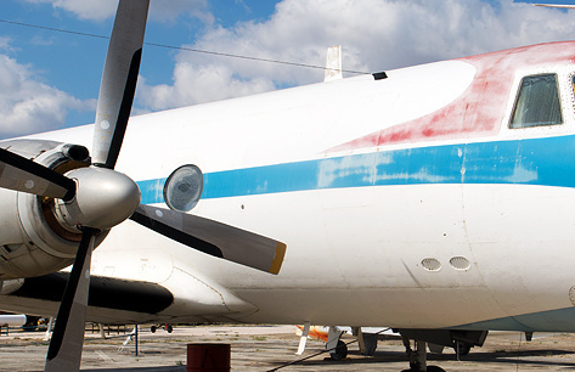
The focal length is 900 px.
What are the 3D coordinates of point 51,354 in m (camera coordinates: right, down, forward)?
(-1.87, 1.34, 7.20)

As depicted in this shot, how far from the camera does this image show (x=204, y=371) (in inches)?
523

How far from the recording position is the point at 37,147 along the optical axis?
748 centimetres

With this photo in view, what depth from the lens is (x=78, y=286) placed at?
746 cm

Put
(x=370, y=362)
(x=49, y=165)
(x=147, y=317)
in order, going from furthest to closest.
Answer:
(x=370, y=362) > (x=147, y=317) > (x=49, y=165)

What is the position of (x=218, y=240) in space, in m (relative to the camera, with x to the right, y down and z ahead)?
(-0.61, 0.48, 7.99)

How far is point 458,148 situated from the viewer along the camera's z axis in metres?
7.65

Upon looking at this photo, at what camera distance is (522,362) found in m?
24.2

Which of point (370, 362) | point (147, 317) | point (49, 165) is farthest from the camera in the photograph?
point (370, 362)

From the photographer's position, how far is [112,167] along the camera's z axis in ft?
24.9

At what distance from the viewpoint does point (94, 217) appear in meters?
6.80

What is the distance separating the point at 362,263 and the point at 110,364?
16.3 metres

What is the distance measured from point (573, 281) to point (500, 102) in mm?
1681

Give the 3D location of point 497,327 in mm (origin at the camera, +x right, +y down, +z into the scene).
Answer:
(1898, 1275, 7934)

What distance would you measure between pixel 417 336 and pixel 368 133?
4768 mm

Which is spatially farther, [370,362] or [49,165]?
[370,362]

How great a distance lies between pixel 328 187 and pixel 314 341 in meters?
23.7

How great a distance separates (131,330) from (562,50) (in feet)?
116

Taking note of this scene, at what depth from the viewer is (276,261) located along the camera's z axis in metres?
7.94

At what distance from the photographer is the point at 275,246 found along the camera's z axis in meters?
7.92

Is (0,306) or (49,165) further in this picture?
(0,306)

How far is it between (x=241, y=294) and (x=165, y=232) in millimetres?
1831
